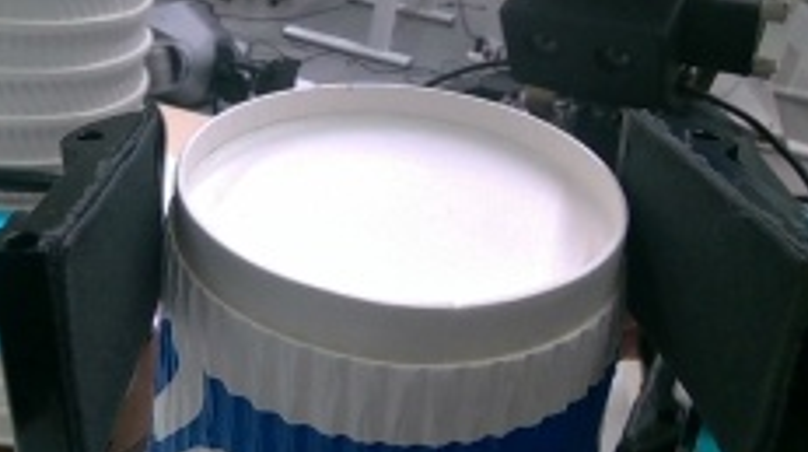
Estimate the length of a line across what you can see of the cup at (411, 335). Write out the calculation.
Real size ≈ 5.4 cm
Edges: (162, 326), (616, 343)
Size in the image = √((616 − 162)² + (343 − 326)²) = 454 px
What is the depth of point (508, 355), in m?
0.078
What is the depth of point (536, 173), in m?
0.107
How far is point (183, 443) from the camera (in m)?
0.092
